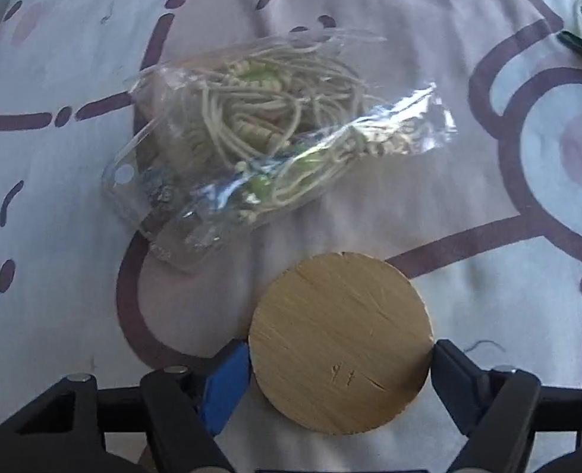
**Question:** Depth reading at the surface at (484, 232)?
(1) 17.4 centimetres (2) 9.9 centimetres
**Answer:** 1

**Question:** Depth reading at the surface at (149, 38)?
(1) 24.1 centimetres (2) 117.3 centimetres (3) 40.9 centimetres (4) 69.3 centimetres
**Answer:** 1

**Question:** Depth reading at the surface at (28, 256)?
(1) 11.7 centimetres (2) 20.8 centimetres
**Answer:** 2

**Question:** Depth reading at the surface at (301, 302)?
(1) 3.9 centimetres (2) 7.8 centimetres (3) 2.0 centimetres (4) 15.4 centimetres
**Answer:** 4

